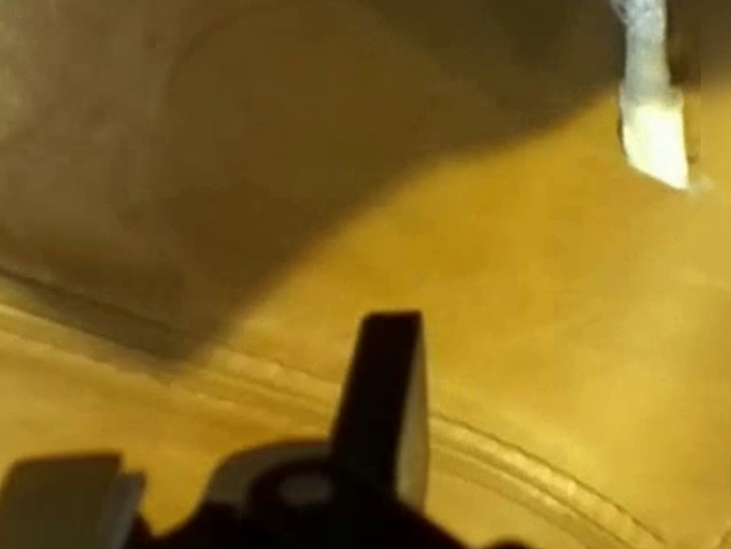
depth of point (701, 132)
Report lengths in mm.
237 millimetres

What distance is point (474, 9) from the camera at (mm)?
225 millimetres

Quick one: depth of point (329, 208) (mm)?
243 millimetres

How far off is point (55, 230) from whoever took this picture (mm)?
242 millimetres

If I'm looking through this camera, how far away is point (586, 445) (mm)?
271 millimetres

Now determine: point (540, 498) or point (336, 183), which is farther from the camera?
point (540, 498)

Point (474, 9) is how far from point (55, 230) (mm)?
84 millimetres

